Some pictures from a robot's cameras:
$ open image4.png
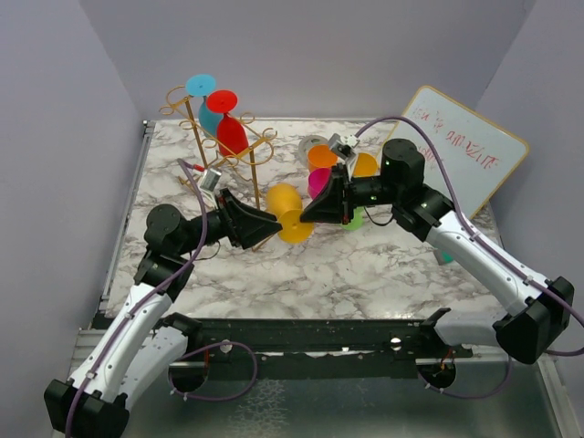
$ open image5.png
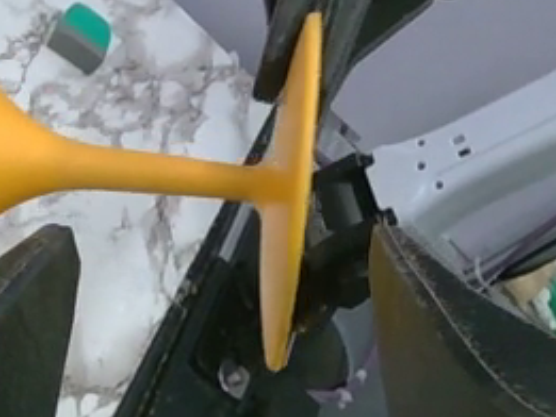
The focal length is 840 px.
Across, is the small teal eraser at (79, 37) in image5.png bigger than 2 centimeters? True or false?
true
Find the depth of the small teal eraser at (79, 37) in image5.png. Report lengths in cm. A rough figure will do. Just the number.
66
